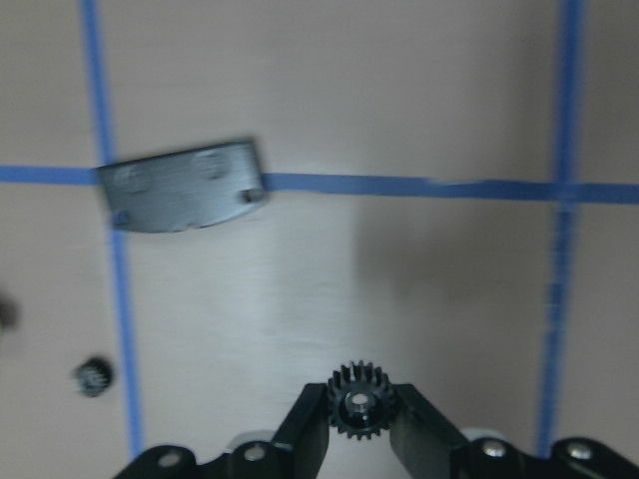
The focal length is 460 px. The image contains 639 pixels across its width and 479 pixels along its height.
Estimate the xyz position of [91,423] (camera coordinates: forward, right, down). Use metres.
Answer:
(0.299, -0.149, 0.118)

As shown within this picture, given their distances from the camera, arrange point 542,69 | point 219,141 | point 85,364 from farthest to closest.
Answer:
point 85,364, point 219,141, point 542,69

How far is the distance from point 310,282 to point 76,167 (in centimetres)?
14.9

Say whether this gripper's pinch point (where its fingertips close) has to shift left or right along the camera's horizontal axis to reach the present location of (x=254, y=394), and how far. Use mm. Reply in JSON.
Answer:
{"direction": "left", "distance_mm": 53}

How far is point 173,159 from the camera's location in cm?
24.5

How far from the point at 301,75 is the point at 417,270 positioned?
11.8cm

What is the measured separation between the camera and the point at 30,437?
30.9cm

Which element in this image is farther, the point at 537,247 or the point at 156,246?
the point at 156,246

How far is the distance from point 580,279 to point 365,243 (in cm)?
11.0

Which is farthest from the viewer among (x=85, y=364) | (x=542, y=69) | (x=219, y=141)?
(x=85, y=364)

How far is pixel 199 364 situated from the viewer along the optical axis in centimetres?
27.8

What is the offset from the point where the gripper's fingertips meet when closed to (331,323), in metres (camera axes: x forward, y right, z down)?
(0.100, -0.007, -0.011)

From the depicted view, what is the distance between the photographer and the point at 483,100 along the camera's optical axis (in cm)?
22.5

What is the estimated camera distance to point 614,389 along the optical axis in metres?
0.243

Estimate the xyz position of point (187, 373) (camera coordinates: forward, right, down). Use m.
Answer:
(0.281, -0.082, 0.080)

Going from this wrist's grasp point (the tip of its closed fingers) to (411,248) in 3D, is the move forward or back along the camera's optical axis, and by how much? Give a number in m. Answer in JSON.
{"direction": "forward", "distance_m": 0.084}

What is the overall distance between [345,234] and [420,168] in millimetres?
52

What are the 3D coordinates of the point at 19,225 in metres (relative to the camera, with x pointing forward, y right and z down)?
(0.277, -0.181, -0.010)

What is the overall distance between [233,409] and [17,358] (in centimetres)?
14.6

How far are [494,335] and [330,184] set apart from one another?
11.9 cm

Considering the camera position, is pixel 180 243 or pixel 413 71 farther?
pixel 180 243

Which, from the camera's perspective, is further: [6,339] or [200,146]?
[6,339]

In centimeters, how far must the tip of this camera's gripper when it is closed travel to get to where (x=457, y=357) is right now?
11.1

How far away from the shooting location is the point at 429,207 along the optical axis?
239mm

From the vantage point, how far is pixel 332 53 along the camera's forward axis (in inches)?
9.08

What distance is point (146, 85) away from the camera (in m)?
0.248

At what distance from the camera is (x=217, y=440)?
28.7 cm
